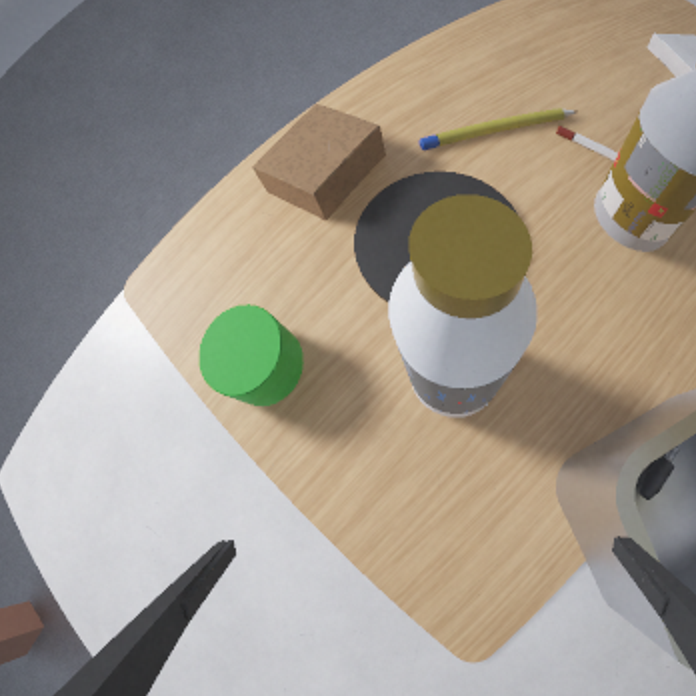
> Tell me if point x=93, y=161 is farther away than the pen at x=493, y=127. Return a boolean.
true
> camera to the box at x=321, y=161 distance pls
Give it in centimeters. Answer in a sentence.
The range from the camera to the box at x=321, y=161 is 25.4 centimetres.
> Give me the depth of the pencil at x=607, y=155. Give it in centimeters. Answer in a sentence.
The camera sees the pencil at x=607, y=155 at a depth of 24.7 centimetres.
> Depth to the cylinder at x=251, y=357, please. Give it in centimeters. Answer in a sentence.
In this image, the depth of the cylinder at x=251, y=357 is roughly 22.0 centimetres.
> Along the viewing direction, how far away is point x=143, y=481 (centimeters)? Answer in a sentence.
The camera depth at point x=143, y=481 is 25.8 centimetres.
